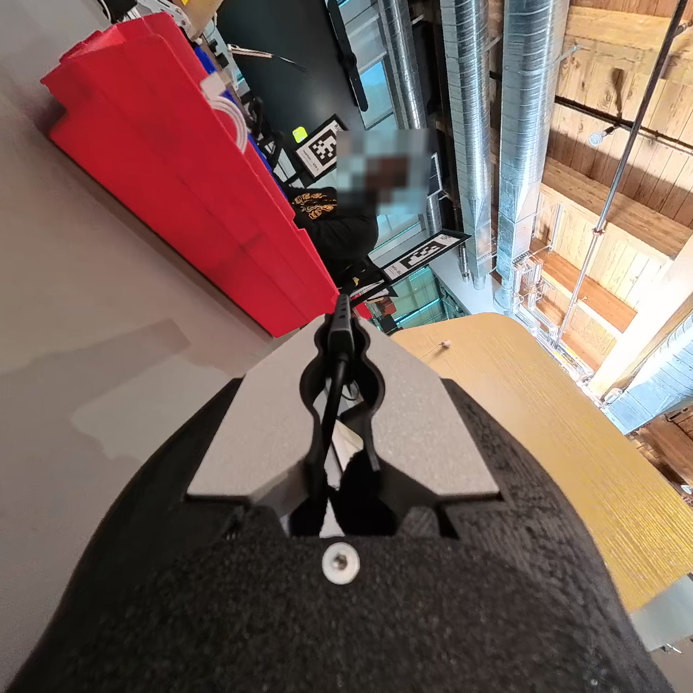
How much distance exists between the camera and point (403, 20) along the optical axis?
12.029ft

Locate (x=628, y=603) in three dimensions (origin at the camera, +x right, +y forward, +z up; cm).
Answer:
(24.2, 26.3, -22.1)

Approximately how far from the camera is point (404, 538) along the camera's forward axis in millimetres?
52

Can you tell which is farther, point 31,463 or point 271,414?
point 31,463

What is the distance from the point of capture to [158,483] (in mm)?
65

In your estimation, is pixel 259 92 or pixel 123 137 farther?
pixel 259 92

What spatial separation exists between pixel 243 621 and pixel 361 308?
3.24 m

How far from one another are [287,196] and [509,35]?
255.1 cm

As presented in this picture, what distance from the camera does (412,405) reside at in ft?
0.28

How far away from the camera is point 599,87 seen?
270.1 centimetres

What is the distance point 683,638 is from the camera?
14.500 ft

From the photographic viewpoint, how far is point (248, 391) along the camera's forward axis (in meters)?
0.09

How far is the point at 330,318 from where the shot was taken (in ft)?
0.42

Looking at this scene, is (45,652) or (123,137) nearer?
(45,652)

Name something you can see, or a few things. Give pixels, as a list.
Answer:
- black cable (338,364)

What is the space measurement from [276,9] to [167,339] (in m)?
3.90

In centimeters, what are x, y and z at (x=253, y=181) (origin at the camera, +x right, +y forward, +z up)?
(-7.6, 25.3, 13.4)
